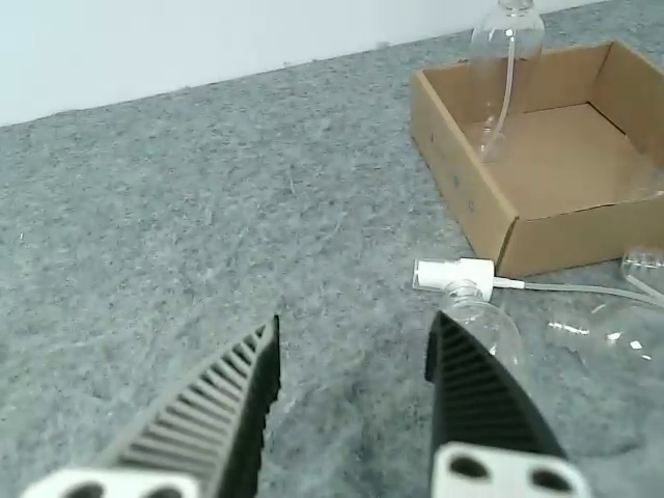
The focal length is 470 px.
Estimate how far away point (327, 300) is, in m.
0.241
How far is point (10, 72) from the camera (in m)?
0.378
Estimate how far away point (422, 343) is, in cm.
22.3
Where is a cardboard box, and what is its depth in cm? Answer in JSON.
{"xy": [565, 222], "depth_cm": 21.6}
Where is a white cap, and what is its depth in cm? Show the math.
Position in the image: (434, 275)
Edge pixels: (414, 268), (493, 281)
Span in the image = √((493 − 414)² + (281 − 268)²) = 80 px
Actual span ≈ 4.0 cm
Depth = focal length × actual span ÷ span in the image = 470 × 4.0 ÷ 80 = 23.5 cm
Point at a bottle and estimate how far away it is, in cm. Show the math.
Position in the image: (485, 321)
Edge pixels: (447, 286), (523, 359)
Span in the image = √((523 − 447)² + (359 − 286)²) = 105 px
Actual span ≈ 4.9 cm
Depth = focal length × actual span ÷ span in the image = 470 × 4.9 ÷ 105 = 21.9 cm
